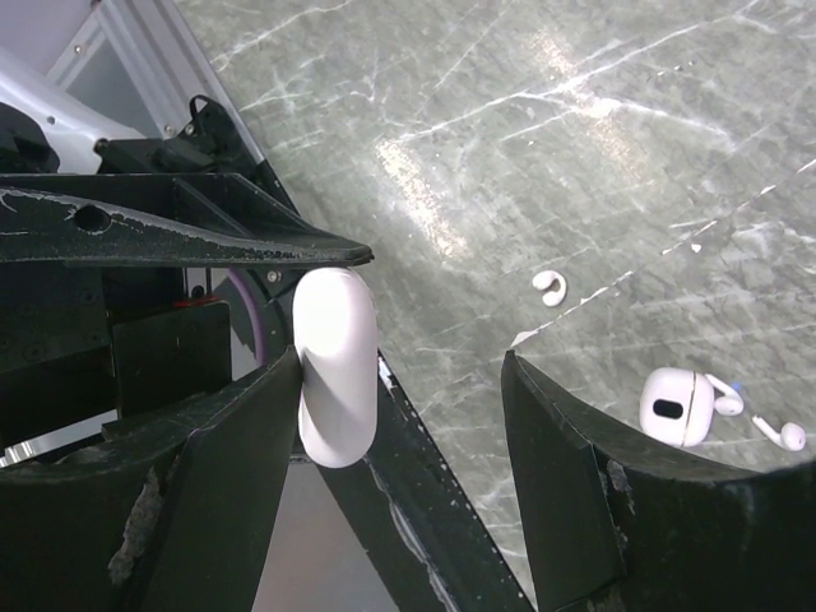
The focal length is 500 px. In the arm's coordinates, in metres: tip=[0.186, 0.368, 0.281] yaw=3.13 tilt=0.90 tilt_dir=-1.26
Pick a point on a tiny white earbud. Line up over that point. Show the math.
Tiny white earbud: at (545, 279)
Where the gripper would land: (540, 312)
Gap right in the image ≈ 0.005 m
Gap up in the image ≈ 0.026 m
Image right, in the arm's axes = (cos(yaw), sin(yaw)) = (cos(3.13), sin(3.13)) = (-1.000, 0.012)
Image up, in the arm's axes = (-sin(yaw), cos(yaw)) = (-0.012, -1.000)
Move = gap right * image right + gap up * image up = 0.005 * (-1.000, 0.012) + 0.026 * (-0.012, -1.000) = (-0.005, -0.026) m
Target = tip + move = (0.186, 0.368) + (-0.005, -0.026) = (0.181, 0.342) m
Length of the move = sqrt((-0.005)^2 + (-0.026)^2) = 0.026 m
Already lined up (within 0.02 m)? 0.026 >= 0.02, so no
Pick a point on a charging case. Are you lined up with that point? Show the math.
Charging case: at (678, 395)
Where the gripper would land: (540, 312)
Gap right in the image ≈ 0.098 m
Gap up in the image ≈ -0.054 m
Image right, in the arm's axes = (cos(yaw), sin(yaw)) = (cos(3.13), sin(3.13)) = (-1.000, 0.012)
Image up, in the arm's axes = (-sin(yaw), cos(yaw)) = (-0.012, -1.000)
Move = gap right * image right + gap up * image up = 0.098 * (-1.000, 0.012) + (-0.054) * (-0.012, -1.000) = (-0.097, 0.055) m
Target = tip + move = (0.186, 0.368) + (-0.097, 0.055) = (0.089, 0.423) m
Length of the move = sqrt((-0.097)^2 + 0.055^2) = 0.112 m
Lined up (within 0.02 m)? 0.112 >= 0.02, so no
